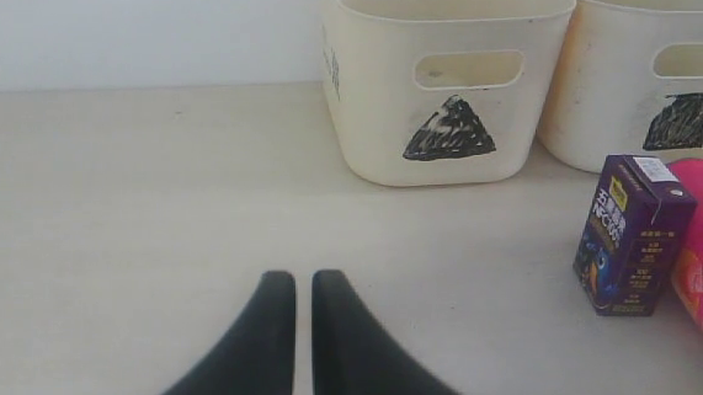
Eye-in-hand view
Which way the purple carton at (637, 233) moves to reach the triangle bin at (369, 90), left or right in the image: left.
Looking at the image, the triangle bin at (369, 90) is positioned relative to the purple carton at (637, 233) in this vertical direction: up.
